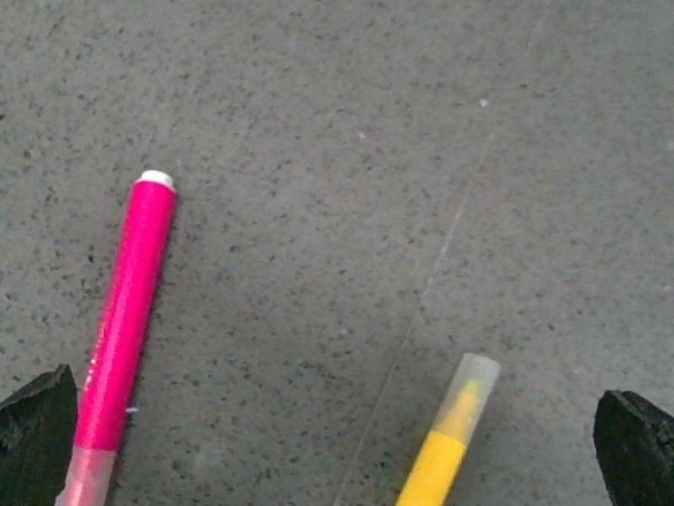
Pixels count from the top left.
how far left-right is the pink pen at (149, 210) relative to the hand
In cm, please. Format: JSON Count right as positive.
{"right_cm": -5.4}

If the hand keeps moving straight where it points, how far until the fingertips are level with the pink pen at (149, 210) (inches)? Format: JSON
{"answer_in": 4.8}

